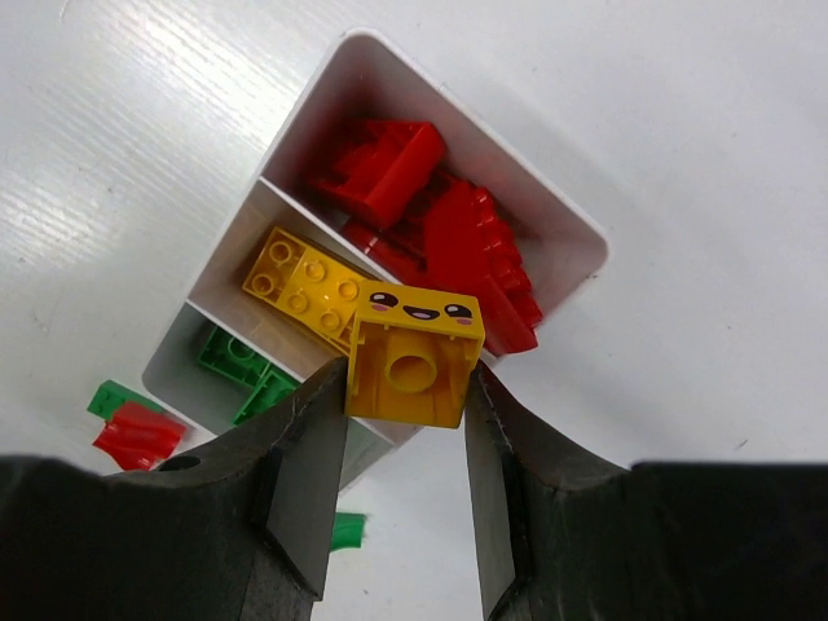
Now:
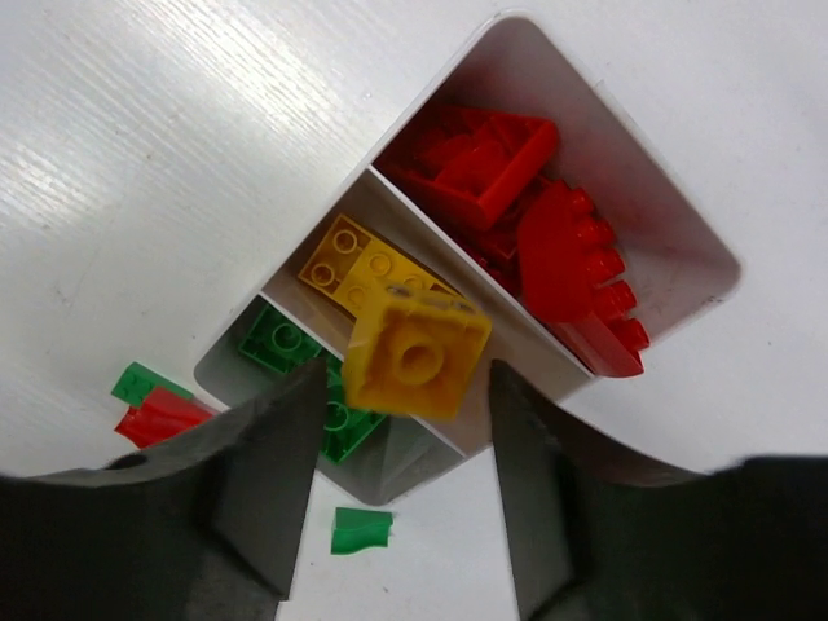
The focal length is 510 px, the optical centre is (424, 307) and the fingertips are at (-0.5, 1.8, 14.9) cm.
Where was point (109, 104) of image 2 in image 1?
[71, 144]
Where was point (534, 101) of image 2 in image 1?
[412, 107]
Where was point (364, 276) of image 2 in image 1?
[301, 283]
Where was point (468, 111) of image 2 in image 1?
[373, 122]
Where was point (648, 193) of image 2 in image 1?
[520, 182]
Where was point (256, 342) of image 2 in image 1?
[217, 353]
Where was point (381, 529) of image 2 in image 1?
[351, 531]
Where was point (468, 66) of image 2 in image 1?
[350, 82]
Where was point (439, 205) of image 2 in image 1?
[339, 207]
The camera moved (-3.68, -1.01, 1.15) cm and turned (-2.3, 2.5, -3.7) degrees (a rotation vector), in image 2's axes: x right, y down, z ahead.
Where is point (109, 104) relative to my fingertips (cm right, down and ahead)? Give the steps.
Same point in image 1: (71, 144)
Lens distortion: small
With the camera's turn undone = (71, 144) rotated by (2.3, -2.5, 3.7) degrees = (44, 91)
Disparity in x = 44 - 109 = -65 px
Pixels from centre = 44 - 424 = -380 px
Depth = (focal length × move right - pixels from centre × move ahead) / disparity = (510 × (-3.68) - (-380) × 1.15) / (-65) = (-1876.8 - (-437)) / (-65) = -1439.8 / (-65) = 22.2 cm
Right of the camera ≈ -13.9 cm
Down from the camera ≈ -9.0 cm
From the fingertips = (right, down, depth) - fingertips = (-13.9, -9.0, 22.2) - (-0.5, 1.8, 14.9) = (-13.4, -10.8, 7.3) cm
Between the fingers? no
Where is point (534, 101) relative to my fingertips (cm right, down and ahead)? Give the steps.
Same point in image 1: (412, 107)
Lens distortion: small
With the camera's turn undone = (412, 107) rotated by (2.3, -2.5, 3.7) degrees = (403, 82)
Disparity in x = 403 - 534 = -131 px
Pixels from centre = 403 - 424 = -21 px
Depth = (focal length × move right - pixels from centre × move ahead) / disparity = (510 × (-3.68) - (-21) × 1.15) / (-131) = (-1876.8 - (-24.15)) / (-131) = -1852.65 / (-131) = 14.1 cm
Right of the camera = (x - centre x) × depth / focal length = (534 - 424) × 14.1 / 510 = 3.0 cm
Down from the camera = (y - centre y) × depth / focal length = (101 - 307) × 14.1 / 510 = -5.7 cm
From the fingertips = (right, down, depth) - fingertips = (3.0, -5.7, 14.1) - (-0.5, 1.8, 14.9) = (3.5, -7.5, -0.8) cm
Between the fingers? no
